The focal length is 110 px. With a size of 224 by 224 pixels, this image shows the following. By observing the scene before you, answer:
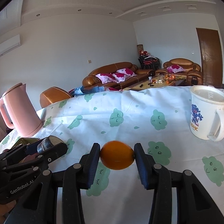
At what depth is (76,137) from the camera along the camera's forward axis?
0.277 m

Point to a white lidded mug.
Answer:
[208, 114]

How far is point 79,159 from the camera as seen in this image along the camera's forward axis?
0.202 meters

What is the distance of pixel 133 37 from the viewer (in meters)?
3.570

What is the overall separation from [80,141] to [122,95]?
0.186 metres

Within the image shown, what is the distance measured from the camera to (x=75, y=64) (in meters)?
2.465

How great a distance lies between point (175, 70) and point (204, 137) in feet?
10.515

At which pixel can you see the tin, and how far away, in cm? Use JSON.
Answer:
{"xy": [26, 140], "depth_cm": 26.4}

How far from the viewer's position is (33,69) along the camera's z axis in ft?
5.833

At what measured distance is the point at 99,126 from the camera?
29.8 centimetres

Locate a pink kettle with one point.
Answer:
(21, 110)

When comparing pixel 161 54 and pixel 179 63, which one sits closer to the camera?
pixel 179 63

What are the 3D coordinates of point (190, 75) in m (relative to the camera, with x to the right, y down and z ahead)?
(2.116, -1.036, 2.194)

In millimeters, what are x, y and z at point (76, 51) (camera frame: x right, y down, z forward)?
(-963, -1623, 2385)

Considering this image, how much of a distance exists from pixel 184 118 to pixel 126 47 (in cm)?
412.9

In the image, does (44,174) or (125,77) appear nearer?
(44,174)

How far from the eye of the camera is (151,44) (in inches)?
135.20

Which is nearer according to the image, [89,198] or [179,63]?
[89,198]

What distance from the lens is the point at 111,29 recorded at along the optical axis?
2.892 meters

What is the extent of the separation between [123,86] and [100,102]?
2083 millimetres
